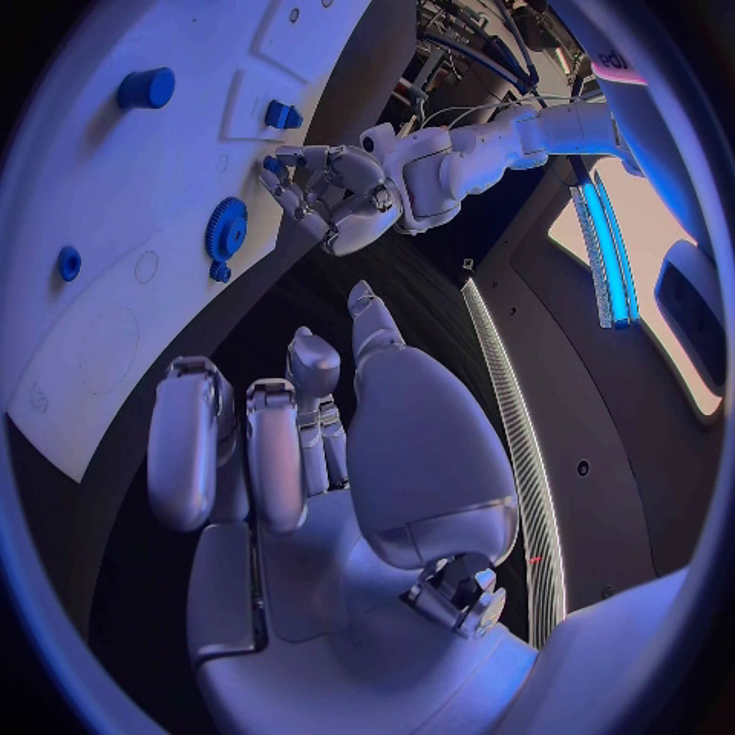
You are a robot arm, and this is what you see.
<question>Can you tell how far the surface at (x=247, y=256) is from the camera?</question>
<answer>27.0 cm.</answer>
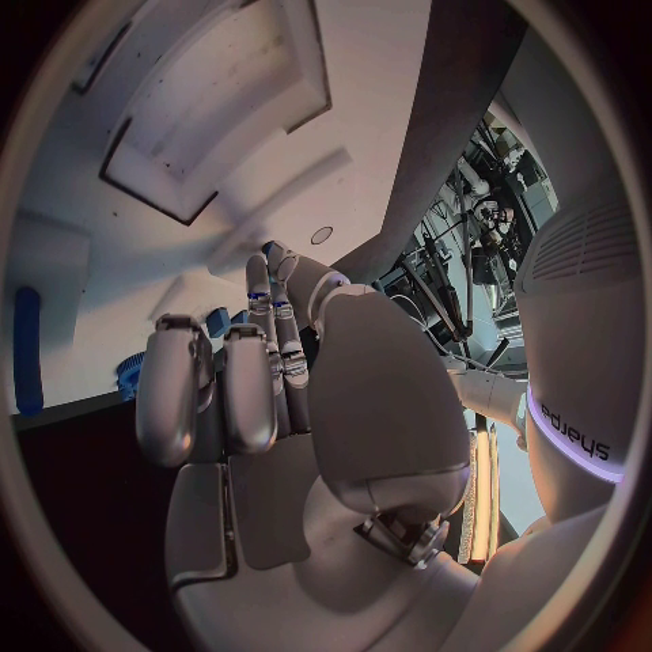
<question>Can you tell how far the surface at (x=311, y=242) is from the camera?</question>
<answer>16.2 cm.</answer>
